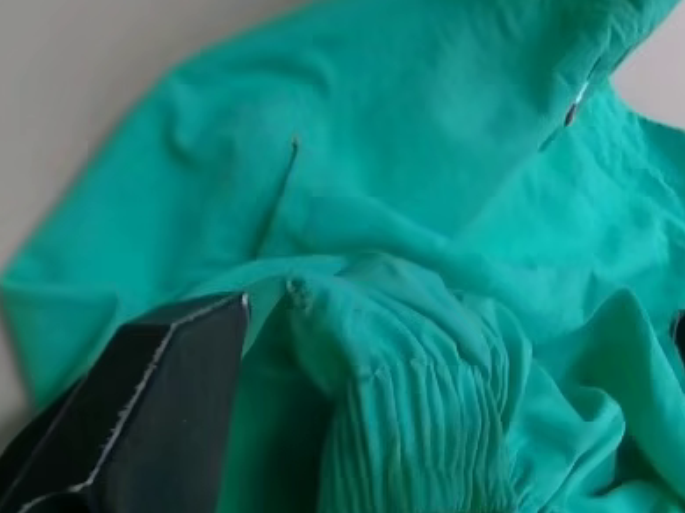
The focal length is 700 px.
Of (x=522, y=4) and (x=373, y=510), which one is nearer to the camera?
(x=373, y=510)

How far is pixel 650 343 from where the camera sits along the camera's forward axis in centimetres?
19.7

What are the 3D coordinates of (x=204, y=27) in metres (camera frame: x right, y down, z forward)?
(-0.033, -0.056, 0.176)

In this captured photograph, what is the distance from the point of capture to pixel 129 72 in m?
0.16

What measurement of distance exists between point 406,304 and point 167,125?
66 mm

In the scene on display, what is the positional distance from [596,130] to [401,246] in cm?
13.5

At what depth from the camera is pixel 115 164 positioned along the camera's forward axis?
0.15 meters

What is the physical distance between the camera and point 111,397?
0.222ft

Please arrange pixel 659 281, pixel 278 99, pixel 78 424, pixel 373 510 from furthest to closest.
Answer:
pixel 659 281 → pixel 278 99 → pixel 373 510 → pixel 78 424

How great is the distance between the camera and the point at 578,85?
214 millimetres

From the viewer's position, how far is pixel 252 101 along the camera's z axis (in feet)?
0.55

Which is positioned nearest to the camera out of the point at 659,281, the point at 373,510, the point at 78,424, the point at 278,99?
the point at 78,424

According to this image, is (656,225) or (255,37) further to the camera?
(656,225)

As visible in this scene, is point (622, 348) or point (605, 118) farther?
point (605, 118)

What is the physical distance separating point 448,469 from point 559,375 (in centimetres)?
8.6

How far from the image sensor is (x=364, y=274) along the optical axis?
0.484 feet

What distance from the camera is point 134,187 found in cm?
15.3

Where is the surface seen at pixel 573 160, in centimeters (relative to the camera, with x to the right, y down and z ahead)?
(8.8, -3.7, 25.6)

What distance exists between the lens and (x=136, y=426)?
0.07 m

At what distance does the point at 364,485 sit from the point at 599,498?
10.2cm

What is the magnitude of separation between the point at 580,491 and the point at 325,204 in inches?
4.13

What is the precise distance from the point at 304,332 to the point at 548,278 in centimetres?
9.9

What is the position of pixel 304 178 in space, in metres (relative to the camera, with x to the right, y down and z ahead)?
(-0.008, -0.019, 0.169)
